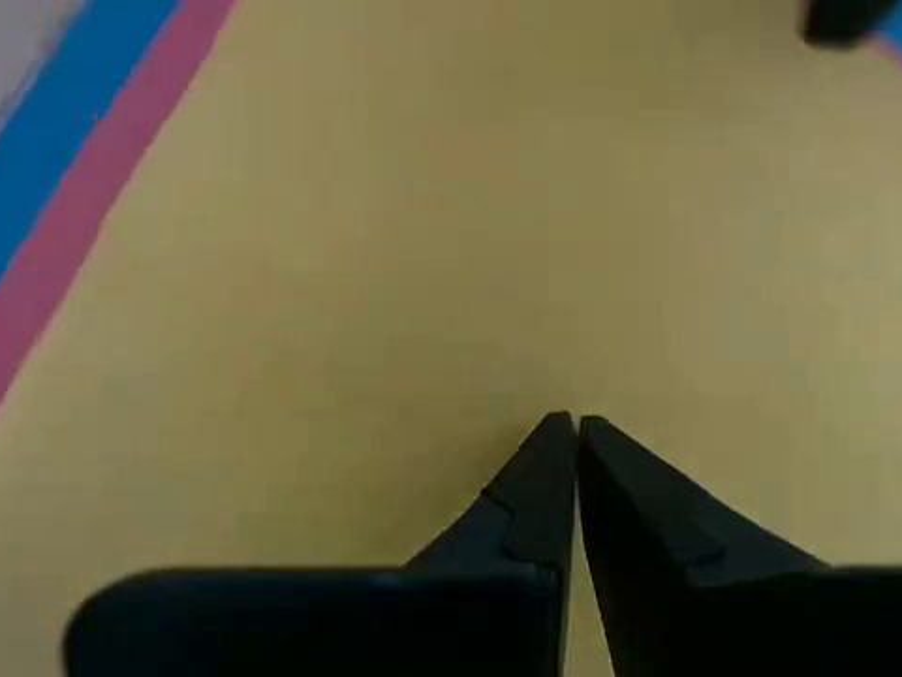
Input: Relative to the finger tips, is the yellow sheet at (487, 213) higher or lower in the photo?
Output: higher
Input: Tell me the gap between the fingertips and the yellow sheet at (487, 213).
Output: 4.9 centimeters
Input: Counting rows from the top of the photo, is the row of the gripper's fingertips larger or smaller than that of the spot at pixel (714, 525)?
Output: smaller
